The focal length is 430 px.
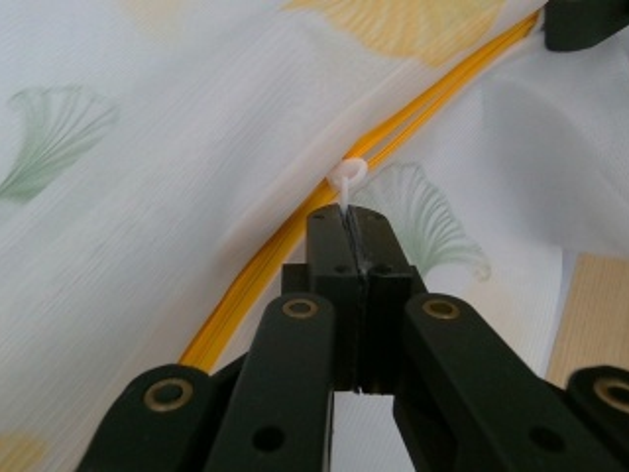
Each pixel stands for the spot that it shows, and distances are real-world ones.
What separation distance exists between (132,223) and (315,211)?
0.04 meters

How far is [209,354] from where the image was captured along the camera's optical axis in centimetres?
10.1

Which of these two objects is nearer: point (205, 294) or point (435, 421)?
point (435, 421)

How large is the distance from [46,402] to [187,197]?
6.1cm

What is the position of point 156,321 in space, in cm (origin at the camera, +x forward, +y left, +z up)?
(9.5, 3.6, -1.9)

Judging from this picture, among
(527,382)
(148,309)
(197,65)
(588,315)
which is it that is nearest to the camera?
(527,382)

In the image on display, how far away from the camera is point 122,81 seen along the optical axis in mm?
124

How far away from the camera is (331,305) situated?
0.07 meters

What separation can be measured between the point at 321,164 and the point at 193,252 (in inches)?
1.72

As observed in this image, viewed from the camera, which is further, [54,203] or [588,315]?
[588,315]

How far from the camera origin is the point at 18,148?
0.360 ft

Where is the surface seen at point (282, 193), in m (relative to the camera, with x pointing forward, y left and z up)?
(0.113, 0.009, 0.011)

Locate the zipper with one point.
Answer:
[278,266]

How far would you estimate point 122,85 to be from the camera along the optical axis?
124 millimetres

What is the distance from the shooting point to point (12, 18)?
0.385ft

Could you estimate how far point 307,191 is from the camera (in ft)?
0.39

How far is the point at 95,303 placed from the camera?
0.10m

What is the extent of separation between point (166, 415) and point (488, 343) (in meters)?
0.05
